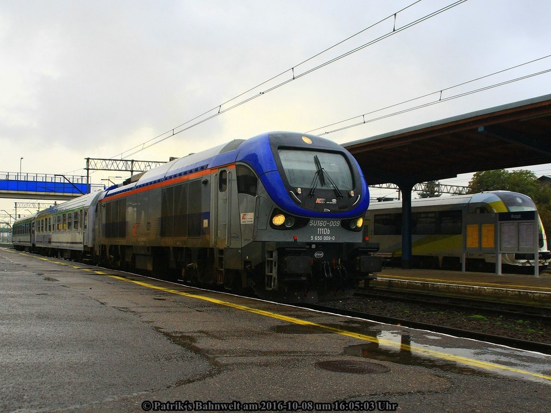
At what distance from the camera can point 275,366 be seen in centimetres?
547

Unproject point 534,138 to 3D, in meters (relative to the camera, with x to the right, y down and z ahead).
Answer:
(8.34, -2.17, 18.04)

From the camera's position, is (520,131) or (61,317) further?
(520,131)

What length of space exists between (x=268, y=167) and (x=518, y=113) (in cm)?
881

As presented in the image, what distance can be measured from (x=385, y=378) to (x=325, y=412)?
3.75 ft

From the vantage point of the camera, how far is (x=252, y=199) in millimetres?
10980

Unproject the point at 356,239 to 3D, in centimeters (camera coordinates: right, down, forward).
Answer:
(166, 67, 1142)

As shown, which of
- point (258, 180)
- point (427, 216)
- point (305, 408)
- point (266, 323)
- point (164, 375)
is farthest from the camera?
point (427, 216)

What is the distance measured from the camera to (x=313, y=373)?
5.24 meters

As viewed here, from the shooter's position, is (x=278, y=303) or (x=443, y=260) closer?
(x=278, y=303)

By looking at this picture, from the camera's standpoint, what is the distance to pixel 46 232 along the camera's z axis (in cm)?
3744

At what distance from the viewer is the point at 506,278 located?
762 inches

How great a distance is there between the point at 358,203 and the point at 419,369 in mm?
6197

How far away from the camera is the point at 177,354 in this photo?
5.80 metres

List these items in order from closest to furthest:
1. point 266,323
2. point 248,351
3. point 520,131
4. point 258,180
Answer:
point 248,351, point 266,323, point 258,180, point 520,131

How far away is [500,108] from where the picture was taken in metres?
16.0

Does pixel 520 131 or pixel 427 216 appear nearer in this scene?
pixel 520 131

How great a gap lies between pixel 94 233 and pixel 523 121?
17106mm

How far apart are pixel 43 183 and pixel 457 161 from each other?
4718 cm

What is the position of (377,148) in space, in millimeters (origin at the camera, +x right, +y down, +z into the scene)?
(3728, -2123, 20367)

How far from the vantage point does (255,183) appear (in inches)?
431

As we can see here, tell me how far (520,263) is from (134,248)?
1630cm

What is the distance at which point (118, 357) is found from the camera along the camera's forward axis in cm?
566
